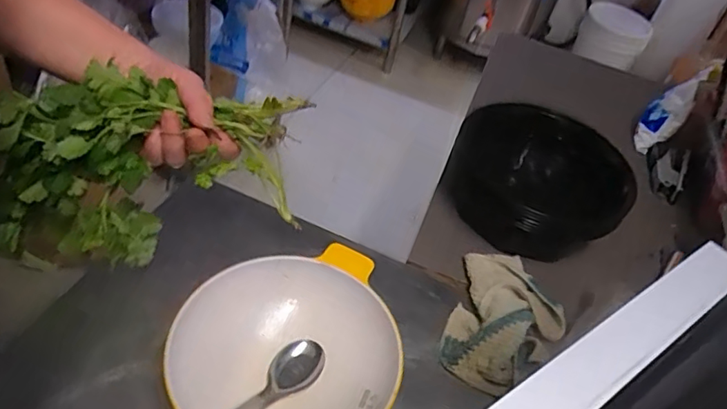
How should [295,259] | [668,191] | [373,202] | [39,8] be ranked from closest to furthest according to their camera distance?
[39,8], [295,259], [668,191], [373,202]

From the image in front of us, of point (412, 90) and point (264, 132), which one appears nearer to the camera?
point (264, 132)

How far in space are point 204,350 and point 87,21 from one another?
305 millimetres

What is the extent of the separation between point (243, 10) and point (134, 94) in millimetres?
1275

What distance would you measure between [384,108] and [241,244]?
62.19 inches

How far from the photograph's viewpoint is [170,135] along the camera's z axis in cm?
45.4

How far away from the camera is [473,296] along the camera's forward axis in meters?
0.616

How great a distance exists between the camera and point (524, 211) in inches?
23.90

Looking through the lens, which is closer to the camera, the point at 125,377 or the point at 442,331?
the point at 125,377

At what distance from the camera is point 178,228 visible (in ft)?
2.010

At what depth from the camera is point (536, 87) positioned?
121.3 centimetres

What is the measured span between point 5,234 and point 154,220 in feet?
0.389

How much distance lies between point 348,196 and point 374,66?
899 millimetres

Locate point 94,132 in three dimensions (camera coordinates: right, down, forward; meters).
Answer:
(-0.211, -0.057, 0.440)

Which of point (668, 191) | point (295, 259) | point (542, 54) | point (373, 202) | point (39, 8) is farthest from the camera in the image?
point (373, 202)

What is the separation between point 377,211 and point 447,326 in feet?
4.075

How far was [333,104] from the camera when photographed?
2018 mm

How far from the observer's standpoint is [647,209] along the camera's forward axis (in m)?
0.830

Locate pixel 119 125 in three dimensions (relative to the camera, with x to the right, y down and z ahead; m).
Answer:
(-0.189, -0.061, 0.432)

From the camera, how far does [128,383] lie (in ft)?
1.591

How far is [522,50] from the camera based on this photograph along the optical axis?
1.164 m

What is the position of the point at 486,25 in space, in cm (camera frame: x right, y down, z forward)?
(52.9, -76.7, 236.1)

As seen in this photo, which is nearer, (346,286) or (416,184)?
(346,286)
